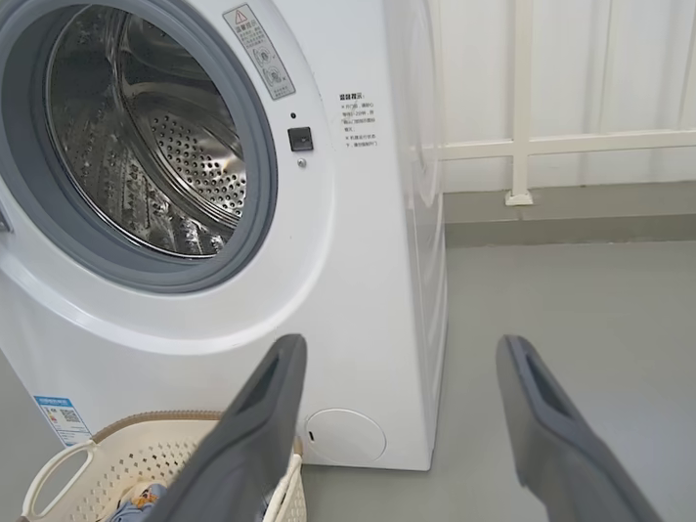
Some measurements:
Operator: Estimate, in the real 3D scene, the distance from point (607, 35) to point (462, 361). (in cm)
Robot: I get 83.5 cm.
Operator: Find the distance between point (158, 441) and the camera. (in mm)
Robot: Around 644 mm.
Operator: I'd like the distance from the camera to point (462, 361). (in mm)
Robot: The depth is 833 mm.
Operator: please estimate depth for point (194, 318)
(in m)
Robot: Estimated at 0.600 m.
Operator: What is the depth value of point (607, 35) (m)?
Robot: Depth: 1.075 m.
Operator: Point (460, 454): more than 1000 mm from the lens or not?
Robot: No
